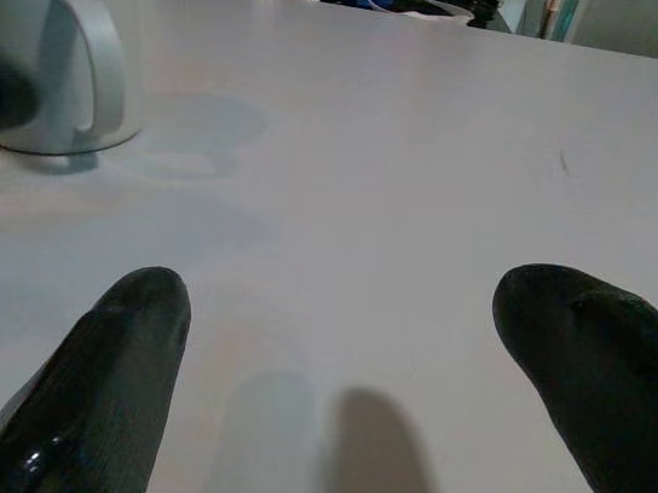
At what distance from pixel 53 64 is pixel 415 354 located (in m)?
0.175

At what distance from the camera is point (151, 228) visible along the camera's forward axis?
172 millimetres

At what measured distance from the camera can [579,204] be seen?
0.232 metres

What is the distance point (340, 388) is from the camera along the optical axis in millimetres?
127

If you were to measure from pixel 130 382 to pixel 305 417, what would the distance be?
0.058 m

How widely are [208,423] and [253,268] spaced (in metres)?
0.060

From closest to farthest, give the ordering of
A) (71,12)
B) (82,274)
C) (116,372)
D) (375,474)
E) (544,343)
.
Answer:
(116,372)
(544,343)
(375,474)
(82,274)
(71,12)

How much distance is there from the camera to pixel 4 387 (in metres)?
0.111

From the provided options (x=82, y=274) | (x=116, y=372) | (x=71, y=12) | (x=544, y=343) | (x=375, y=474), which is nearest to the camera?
(x=116, y=372)

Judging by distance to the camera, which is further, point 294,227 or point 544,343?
point 294,227

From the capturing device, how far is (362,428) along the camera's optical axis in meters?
0.117

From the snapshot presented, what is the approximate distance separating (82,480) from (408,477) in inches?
2.89

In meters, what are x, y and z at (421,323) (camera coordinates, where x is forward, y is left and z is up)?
(0.151, -0.028, -0.023)

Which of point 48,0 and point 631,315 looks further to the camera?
point 48,0

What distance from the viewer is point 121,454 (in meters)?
0.067

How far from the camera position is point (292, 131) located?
0.258 meters

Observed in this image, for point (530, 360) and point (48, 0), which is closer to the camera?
point (530, 360)

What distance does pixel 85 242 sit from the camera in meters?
0.160

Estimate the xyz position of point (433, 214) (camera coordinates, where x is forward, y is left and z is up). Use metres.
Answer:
(0.207, -0.044, 0.013)

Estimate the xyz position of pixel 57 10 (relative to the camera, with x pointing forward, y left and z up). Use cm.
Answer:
(17.9, 10.2, 8.9)

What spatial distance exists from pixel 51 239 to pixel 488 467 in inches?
5.76

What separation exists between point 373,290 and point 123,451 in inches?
4.06

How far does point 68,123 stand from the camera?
7.86 inches
